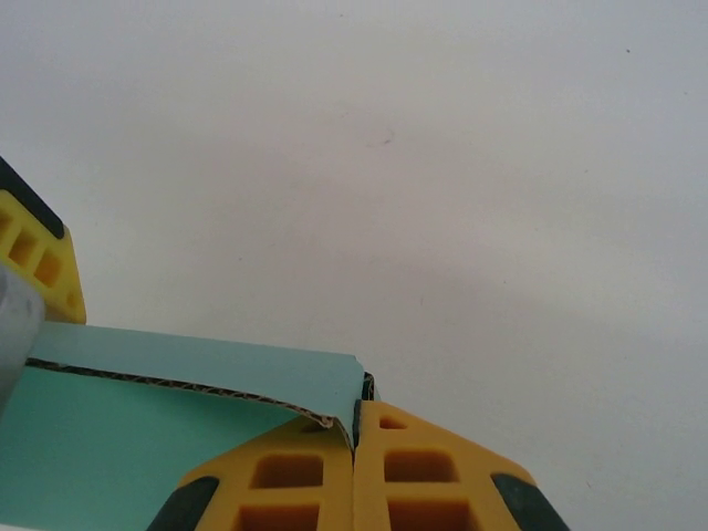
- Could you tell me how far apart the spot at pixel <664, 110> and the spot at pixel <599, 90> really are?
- Approximately 40 millimeters.
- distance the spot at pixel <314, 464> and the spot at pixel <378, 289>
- Approximately 156 millimeters.
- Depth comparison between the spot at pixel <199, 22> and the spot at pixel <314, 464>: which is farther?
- The spot at pixel <199, 22>.
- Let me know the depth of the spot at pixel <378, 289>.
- Approximately 226 millimeters.
